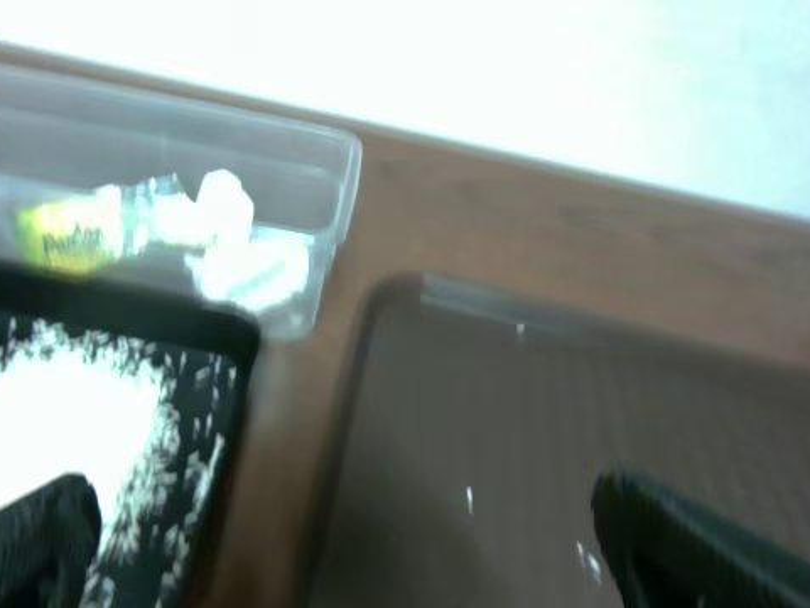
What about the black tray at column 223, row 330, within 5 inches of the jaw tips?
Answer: no
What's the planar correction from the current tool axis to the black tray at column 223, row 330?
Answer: left 3.0 inches; down 3.8 inches
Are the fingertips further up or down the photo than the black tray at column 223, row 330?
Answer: down
